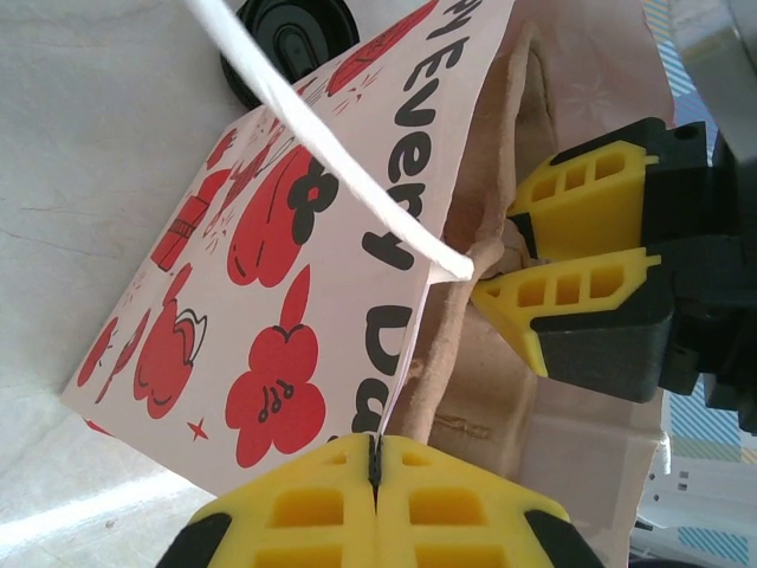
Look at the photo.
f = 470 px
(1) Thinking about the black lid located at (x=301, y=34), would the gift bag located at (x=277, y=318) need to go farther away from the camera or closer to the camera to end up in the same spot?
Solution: farther
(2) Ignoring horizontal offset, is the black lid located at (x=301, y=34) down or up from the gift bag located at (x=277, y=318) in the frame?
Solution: up
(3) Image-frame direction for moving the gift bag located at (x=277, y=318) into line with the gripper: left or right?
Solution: right
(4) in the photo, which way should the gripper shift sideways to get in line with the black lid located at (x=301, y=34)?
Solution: left
